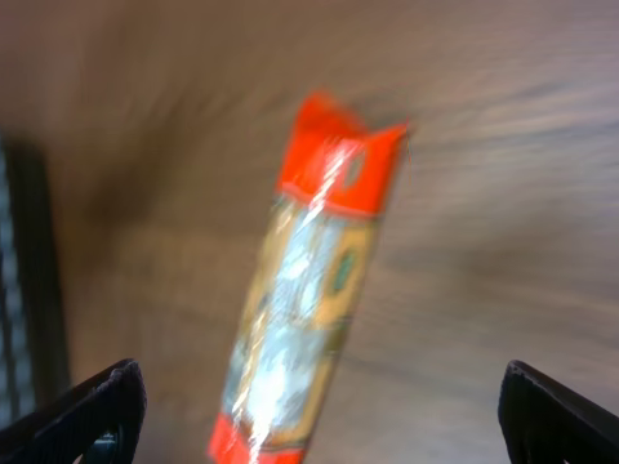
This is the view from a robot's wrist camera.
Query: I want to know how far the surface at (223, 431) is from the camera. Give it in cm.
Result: Roughly 32.8 centimetres
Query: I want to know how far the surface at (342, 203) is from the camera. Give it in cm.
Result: Roughly 26.3 centimetres
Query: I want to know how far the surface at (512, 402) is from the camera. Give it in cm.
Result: Roughly 8.7 centimetres
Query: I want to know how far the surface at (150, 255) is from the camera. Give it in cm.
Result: Roughly 40.7 centimetres
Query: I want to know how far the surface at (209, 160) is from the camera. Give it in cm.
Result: Roughly 36.5 centimetres
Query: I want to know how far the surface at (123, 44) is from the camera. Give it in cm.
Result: Roughly 41.0 centimetres
